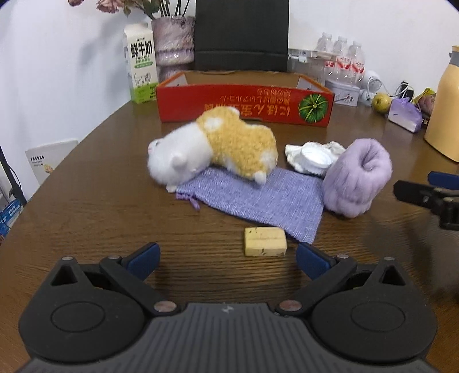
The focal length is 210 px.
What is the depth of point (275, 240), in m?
0.156
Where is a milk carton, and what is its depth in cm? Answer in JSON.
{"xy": [140, 71], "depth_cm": 46.7}
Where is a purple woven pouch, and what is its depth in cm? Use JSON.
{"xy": [252, 197], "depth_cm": 20.3}
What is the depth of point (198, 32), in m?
0.456
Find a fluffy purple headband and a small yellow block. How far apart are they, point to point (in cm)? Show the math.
Fluffy purple headband: pixel (357, 178), depth ≈ 15.5 cm
Small yellow block: pixel (265, 245), depth ≈ 15.4 cm
Gap in the image plane ≈ 9.5 cm
Depth gap = 15.5 - 15.4 = 0.1 cm
Distance = √(gap in the image plane² + depth gap²) = √(9.5² + 0.1²) = 9.5 cm
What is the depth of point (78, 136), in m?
0.734
